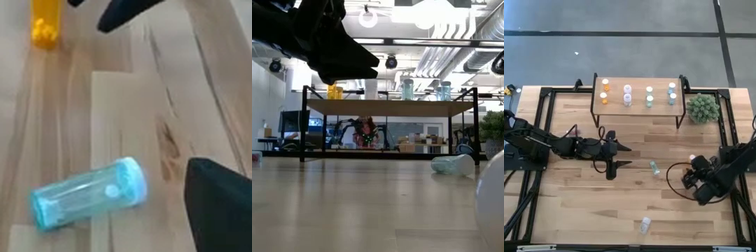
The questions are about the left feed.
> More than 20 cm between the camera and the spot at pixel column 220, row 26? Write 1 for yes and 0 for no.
1
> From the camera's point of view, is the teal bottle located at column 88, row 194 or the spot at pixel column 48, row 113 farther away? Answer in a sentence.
Of the spot at pixel column 48, row 113 and the teal bottle located at column 88, row 194, the more remote from the camera is the spot at pixel column 48, row 113.
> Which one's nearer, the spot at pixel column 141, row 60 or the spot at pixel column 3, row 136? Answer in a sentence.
Of the two, the spot at pixel column 141, row 60 and the spot at pixel column 3, row 136, the one nearest the camera is the spot at pixel column 3, row 136.
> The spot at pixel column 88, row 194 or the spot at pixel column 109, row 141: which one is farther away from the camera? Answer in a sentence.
Between the spot at pixel column 109, row 141 and the spot at pixel column 88, row 194, the one that lies farther from the camera is the spot at pixel column 109, row 141.
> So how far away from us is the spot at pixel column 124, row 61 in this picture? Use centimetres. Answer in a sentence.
The spot at pixel column 124, row 61 sits 39.5 cm from the camera.
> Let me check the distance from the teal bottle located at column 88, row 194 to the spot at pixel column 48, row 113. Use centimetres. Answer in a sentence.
Measured in 3D, the distance from the teal bottle located at column 88, row 194 to the spot at pixel column 48, row 113 is 8.5 cm.
